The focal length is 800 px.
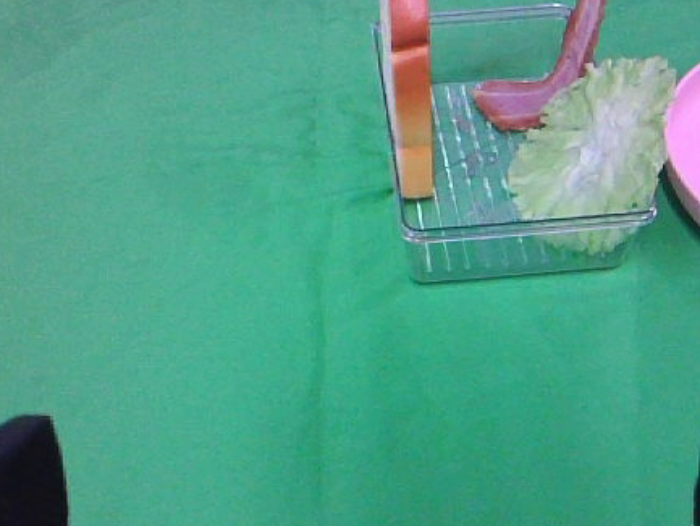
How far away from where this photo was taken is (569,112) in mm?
482

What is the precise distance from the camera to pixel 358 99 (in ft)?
1.808

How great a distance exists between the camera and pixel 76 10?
0.633m

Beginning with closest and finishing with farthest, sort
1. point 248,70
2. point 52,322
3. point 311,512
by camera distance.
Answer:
point 311,512 → point 52,322 → point 248,70

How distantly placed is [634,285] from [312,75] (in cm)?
27.0

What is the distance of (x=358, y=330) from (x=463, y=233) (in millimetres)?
77

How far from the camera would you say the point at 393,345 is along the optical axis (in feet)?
1.386

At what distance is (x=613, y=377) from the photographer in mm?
403

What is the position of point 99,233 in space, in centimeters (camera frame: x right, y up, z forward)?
(-14.9, 1.7, 48.3)

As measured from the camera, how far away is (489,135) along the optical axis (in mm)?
519

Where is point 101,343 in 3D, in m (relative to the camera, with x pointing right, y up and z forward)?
(-0.133, -0.043, 0.433)

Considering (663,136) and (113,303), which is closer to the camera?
(663,136)

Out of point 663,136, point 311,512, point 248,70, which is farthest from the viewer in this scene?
point 248,70

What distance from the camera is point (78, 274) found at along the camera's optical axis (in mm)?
465

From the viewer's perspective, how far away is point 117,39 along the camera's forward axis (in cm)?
60.6

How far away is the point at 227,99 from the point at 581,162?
9.67 inches

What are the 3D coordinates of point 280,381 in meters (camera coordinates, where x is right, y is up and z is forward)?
(-0.036, -0.061, 0.412)

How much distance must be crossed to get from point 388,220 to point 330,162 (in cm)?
6.3

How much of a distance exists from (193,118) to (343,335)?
208 mm

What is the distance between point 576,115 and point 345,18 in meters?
0.217

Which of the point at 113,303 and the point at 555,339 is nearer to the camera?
the point at 555,339

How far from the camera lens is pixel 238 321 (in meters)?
0.438

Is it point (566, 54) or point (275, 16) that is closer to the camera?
point (566, 54)
